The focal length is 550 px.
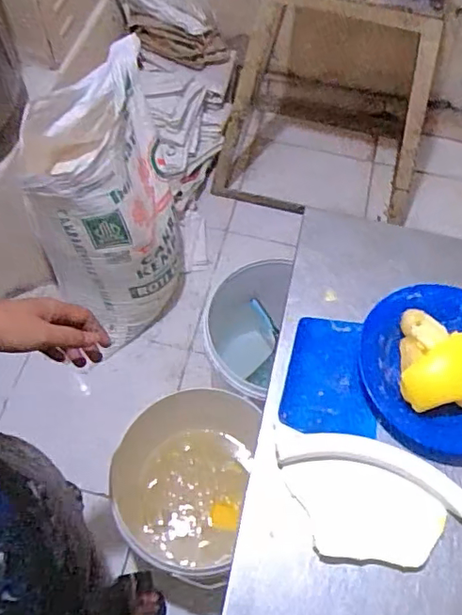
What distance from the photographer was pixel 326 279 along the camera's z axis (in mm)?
576

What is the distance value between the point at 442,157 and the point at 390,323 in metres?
1.637

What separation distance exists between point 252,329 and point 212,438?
1.062 feet

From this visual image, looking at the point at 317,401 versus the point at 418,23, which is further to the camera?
the point at 418,23

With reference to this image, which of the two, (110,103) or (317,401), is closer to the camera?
(317,401)

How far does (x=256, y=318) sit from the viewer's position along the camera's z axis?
1399 millimetres

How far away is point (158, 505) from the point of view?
3.845 feet

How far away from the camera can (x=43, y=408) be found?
1.505m

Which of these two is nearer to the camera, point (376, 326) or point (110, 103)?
point (376, 326)

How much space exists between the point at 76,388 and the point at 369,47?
128.7 centimetres

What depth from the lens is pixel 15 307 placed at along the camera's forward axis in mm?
512

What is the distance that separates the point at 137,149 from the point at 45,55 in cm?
43.5

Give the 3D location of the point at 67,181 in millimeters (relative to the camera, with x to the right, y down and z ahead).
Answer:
(-278, -215, 934)

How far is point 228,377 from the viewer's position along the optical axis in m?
1.104

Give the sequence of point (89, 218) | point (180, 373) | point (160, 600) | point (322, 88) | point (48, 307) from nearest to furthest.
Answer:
point (48, 307)
point (89, 218)
point (160, 600)
point (180, 373)
point (322, 88)

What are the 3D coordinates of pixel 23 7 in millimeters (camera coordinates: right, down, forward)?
(-482, -695, 1266)

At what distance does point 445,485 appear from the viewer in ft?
1.517

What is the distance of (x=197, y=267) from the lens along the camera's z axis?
1.631 meters

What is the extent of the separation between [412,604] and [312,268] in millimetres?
315

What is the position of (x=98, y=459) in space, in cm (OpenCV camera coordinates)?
(-35.0, 40.1, 147.0)

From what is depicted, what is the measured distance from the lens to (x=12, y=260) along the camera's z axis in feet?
4.030

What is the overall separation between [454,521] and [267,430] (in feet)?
0.571

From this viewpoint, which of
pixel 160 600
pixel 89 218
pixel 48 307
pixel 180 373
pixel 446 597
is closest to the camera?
pixel 446 597
